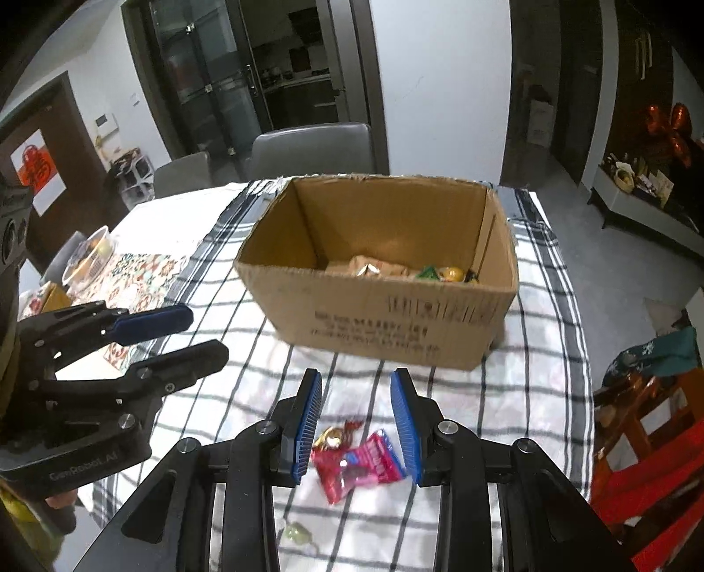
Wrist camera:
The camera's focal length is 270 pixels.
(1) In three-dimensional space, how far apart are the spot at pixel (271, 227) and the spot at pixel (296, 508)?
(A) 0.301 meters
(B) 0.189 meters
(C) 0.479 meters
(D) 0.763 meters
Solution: A
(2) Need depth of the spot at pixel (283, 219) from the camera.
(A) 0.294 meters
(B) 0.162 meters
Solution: A
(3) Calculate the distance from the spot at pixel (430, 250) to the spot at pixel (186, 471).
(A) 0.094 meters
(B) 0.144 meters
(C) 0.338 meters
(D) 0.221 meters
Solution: C
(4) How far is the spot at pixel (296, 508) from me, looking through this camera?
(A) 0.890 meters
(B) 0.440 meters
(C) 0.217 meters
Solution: C
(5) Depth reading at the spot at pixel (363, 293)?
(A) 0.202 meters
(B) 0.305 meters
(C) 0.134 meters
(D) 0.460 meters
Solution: A
